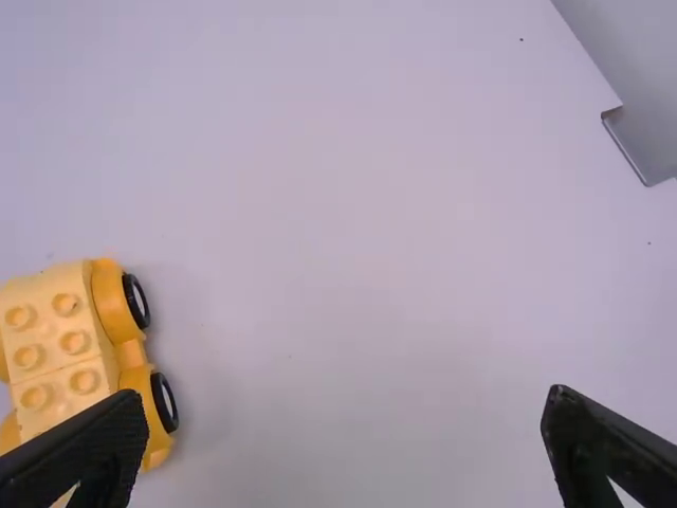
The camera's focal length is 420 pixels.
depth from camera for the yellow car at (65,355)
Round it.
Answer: 16 cm.
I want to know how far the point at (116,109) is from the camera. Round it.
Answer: 24 cm.
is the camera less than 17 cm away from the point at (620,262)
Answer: Nope.
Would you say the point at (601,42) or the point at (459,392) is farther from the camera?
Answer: The point at (601,42).
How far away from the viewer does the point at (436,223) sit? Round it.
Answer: 25 cm.
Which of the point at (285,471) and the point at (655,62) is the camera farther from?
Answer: The point at (655,62).
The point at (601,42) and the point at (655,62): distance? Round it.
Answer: 5 cm.
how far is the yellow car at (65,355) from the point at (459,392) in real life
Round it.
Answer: 18 cm.
